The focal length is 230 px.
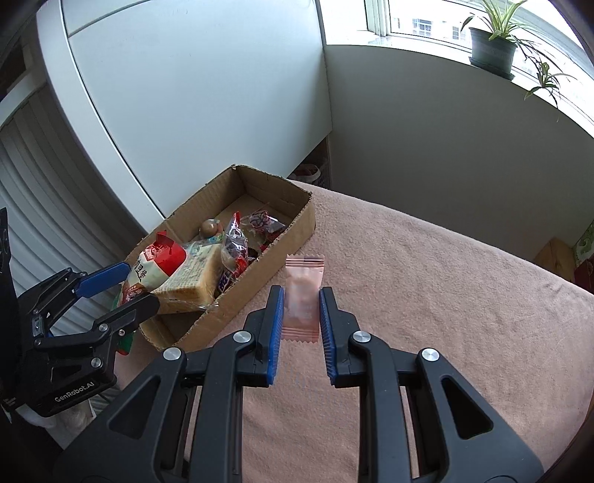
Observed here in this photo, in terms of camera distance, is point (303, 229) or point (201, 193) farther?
point (201, 193)

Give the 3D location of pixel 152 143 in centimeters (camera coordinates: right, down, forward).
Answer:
(-21.5, -13.3, 26.7)

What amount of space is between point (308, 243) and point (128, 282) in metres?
0.229

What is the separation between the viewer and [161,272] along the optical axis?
127 millimetres

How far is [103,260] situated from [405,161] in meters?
0.882

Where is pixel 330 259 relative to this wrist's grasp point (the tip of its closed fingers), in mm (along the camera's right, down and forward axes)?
(40, -4, 158)

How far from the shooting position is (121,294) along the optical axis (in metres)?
0.125

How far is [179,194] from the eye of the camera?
345mm

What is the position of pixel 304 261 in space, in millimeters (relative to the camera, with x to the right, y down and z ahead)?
(3, 15, 128)

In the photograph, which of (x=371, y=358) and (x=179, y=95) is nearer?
(x=371, y=358)

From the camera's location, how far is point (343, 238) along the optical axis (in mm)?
304

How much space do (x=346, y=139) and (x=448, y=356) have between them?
73.2 centimetres

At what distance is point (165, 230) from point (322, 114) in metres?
0.586

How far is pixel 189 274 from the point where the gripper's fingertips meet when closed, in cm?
14.4

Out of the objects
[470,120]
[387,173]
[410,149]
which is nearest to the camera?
[470,120]

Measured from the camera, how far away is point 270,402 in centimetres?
18.8

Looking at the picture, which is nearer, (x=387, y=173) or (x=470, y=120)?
(x=470, y=120)

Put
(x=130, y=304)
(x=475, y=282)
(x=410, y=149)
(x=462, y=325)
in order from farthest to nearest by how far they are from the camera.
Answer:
1. (x=410, y=149)
2. (x=475, y=282)
3. (x=462, y=325)
4. (x=130, y=304)

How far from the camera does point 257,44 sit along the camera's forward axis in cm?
34.2

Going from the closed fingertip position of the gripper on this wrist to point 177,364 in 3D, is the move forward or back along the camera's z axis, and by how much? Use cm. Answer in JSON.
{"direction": "back", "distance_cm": 7.0}

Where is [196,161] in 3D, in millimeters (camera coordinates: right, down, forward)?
(-176, -125, 352)

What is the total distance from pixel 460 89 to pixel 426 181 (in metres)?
0.347

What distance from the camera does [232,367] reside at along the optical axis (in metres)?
0.062

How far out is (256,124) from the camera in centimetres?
44.4

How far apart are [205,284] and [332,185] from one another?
82.9 cm

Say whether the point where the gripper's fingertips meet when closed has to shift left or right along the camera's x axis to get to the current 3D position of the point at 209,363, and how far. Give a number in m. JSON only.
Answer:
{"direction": "left", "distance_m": 0.030}

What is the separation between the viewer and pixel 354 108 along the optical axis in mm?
636
